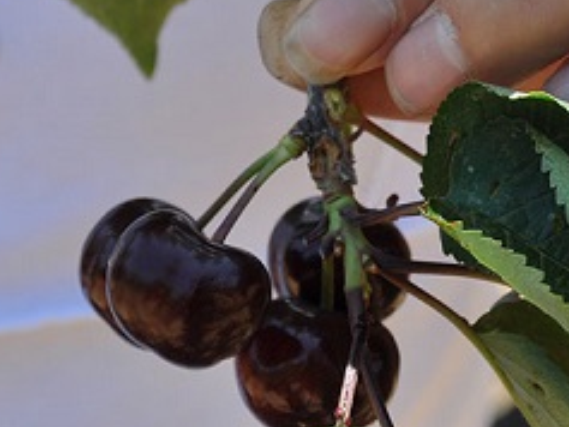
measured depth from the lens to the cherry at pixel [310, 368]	37.9 cm
